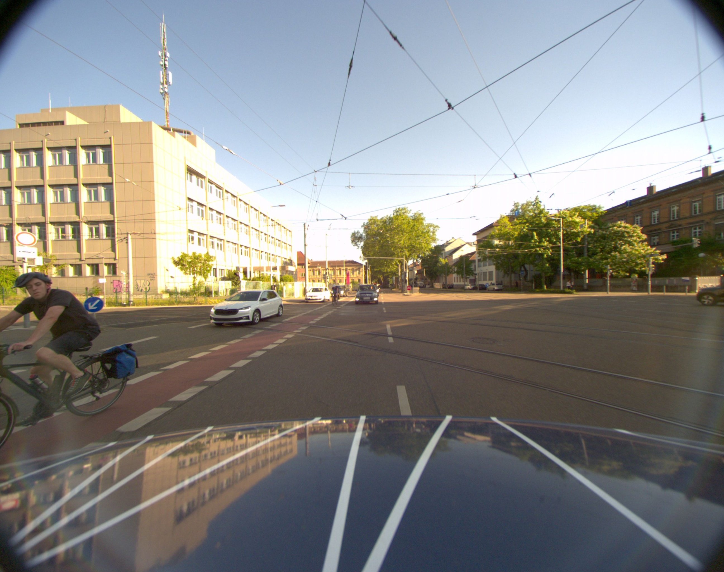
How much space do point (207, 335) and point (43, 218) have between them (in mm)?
42714

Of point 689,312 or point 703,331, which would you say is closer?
point 703,331

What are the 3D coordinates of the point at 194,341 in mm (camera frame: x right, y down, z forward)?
(-5363, 1681, 8068)

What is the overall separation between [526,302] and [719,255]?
41206 millimetres

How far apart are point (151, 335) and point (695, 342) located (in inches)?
625

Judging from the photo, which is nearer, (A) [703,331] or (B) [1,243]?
(A) [703,331]

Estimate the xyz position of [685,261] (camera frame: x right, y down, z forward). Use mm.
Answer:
(44372, -3788, 35070)

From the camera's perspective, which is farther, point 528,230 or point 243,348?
point 528,230

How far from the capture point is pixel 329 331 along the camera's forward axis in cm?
921

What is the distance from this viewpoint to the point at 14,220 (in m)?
32.0

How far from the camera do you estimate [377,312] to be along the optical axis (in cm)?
1414

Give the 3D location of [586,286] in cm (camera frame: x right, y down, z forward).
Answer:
(3118, -34, 3561)

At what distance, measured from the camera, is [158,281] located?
103 ft

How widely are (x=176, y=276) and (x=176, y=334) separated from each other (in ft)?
103

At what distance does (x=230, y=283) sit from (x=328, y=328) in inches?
1163

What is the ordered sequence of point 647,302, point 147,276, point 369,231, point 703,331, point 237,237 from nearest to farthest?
point 703,331 → point 647,302 → point 147,276 → point 237,237 → point 369,231

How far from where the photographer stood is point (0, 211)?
32267 mm

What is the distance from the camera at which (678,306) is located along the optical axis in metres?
14.3

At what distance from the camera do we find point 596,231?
37.5 meters

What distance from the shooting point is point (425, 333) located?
8081 millimetres

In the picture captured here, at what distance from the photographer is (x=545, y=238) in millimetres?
34983

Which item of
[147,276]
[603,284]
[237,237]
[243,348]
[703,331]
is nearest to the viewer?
[243,348]

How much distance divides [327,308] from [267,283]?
18.0 metres
